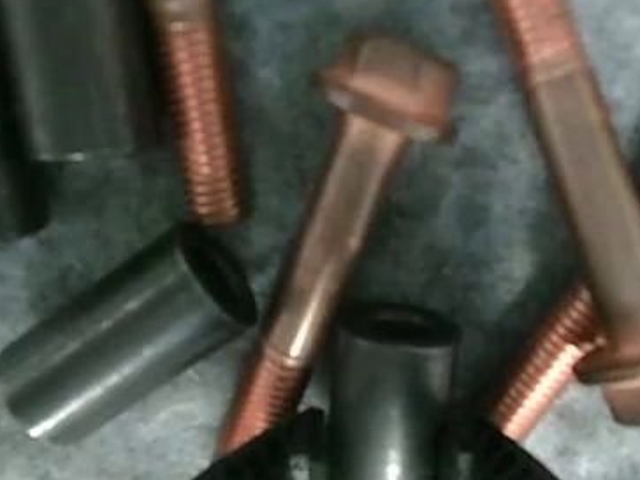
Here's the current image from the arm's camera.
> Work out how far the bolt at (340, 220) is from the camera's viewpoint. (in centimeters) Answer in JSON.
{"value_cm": 10.8}
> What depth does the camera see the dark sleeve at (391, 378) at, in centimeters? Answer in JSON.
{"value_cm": 10.4}
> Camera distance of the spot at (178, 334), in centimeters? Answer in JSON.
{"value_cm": 11.0}
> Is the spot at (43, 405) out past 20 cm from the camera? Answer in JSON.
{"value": false}
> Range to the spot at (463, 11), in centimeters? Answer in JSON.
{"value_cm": 10.9}
